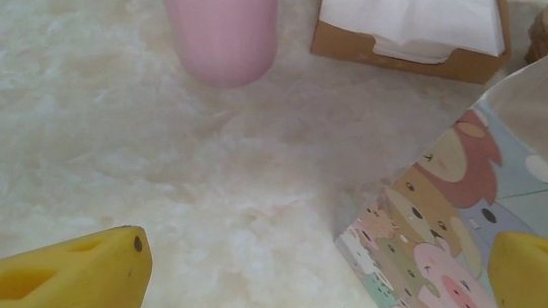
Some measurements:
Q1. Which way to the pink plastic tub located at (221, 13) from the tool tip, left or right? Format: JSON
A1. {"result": "left"}

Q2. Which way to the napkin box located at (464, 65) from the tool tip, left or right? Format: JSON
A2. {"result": "right"}

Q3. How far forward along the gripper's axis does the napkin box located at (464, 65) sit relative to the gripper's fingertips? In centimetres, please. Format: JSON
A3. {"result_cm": 33.4}

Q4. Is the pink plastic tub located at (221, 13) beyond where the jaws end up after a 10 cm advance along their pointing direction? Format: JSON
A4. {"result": true}

